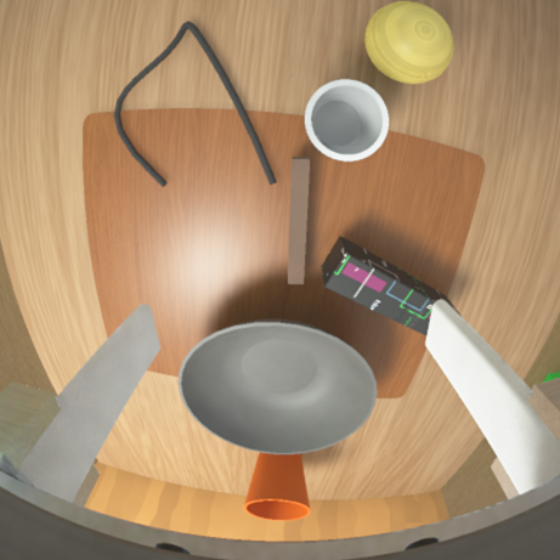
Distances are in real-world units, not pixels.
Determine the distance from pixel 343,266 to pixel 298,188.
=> Approx. 6.2cm
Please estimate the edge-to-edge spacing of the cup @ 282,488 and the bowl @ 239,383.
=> Approx. 4.3cm
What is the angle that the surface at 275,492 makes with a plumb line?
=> Approx. 7°
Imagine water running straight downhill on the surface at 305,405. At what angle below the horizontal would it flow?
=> Approx. 36°
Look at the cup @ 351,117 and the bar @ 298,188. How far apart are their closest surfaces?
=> Approx. 1.0cm
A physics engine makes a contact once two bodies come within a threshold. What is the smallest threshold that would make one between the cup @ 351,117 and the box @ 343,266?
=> Approx. 6.3cm
